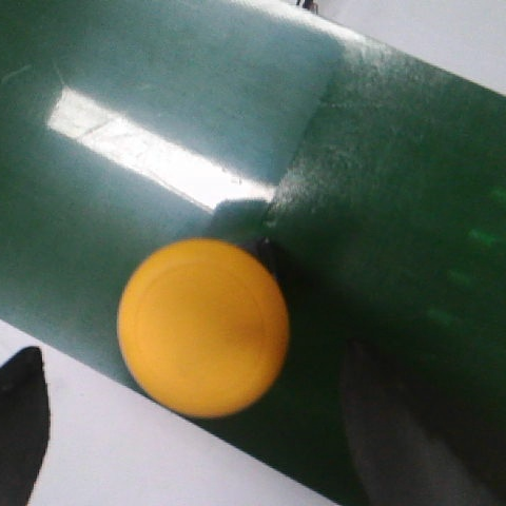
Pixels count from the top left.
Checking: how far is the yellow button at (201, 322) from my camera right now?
0.111 metres.
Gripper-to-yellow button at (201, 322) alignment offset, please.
Left by 0.001 metres, up by 0.016 metres.
